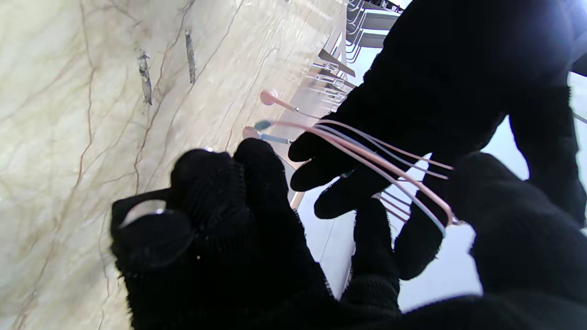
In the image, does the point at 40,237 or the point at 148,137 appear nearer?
the point at 40,237

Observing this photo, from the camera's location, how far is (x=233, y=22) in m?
0.270

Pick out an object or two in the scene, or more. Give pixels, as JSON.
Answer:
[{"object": "cable", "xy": [400, 170]}]

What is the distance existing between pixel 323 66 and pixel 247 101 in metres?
0.591

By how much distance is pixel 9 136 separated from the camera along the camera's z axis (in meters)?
0.123

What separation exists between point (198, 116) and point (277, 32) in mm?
208

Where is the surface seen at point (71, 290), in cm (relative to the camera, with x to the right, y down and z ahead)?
(-18.3, 10.3, 20.3)

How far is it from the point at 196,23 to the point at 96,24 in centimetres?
9.2

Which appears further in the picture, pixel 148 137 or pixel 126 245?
pixel 148 137

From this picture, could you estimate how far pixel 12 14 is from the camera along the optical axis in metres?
0.106

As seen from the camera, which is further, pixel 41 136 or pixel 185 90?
pixel 185 90

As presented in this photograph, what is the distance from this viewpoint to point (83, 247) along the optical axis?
19.7cm

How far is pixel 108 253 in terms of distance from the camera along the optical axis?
0.228 m

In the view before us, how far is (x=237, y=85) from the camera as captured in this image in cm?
33.8

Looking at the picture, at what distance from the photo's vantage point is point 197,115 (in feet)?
0.913

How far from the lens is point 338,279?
1.629ft

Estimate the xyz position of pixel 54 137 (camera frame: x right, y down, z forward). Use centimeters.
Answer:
(-13.9, -1.6, 14.4)

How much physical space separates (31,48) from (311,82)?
753 millimetres
